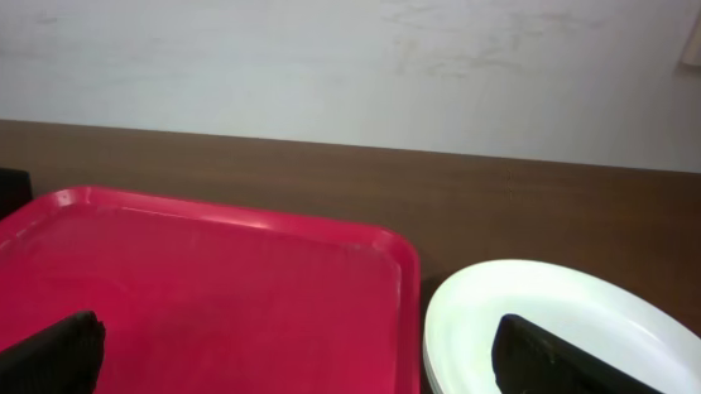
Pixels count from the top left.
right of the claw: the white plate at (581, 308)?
Yes
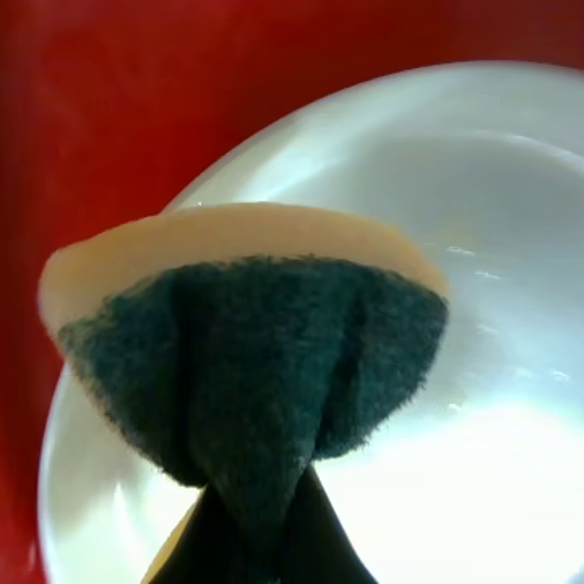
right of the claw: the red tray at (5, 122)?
No
